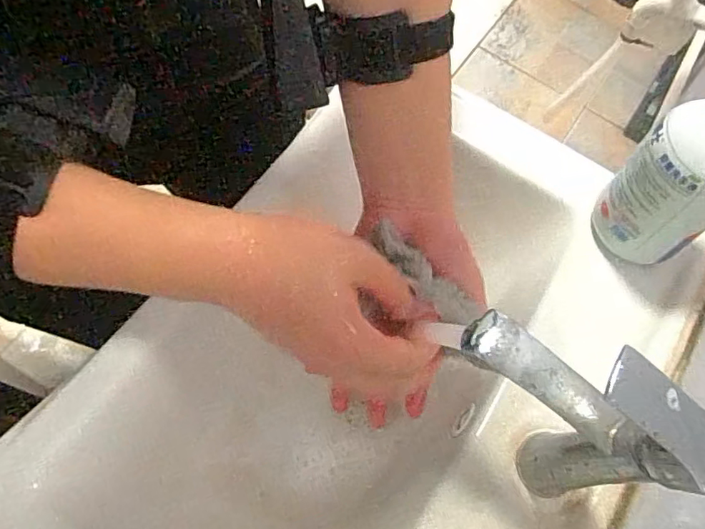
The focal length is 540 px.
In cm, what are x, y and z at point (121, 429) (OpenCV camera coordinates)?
(-15.8, 11.4, 37.7)

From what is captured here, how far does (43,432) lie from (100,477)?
4.5cm

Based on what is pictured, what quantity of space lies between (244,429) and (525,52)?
49.92 inches

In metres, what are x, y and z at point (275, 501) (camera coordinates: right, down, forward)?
(-0.061, 0.191, 0.425)

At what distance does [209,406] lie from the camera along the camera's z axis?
42.8 cm

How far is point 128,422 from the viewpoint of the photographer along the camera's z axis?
0.383 m

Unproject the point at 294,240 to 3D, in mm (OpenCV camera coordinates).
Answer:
(-30, -12, 290)

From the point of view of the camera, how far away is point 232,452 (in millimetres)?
426

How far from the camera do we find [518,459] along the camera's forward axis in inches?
13.78

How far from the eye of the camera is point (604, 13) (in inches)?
57.89

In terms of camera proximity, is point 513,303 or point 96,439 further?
point 513,303

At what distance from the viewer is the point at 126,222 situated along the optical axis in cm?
26.8

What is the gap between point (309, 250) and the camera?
293 mm

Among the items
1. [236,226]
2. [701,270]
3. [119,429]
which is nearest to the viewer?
[236,226]

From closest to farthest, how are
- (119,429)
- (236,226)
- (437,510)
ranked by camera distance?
1. (236,226)
2. (437,510)
3. (119,429)

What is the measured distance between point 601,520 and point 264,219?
0.291 metres

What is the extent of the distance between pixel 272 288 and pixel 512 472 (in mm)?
208

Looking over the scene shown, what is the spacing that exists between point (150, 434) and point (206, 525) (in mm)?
77

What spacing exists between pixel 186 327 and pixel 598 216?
1.108ft

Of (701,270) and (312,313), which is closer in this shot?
(312,313)

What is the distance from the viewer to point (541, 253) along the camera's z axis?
1.455ft

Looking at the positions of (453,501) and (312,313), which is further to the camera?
(453,501)

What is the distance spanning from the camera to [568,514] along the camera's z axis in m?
0.341
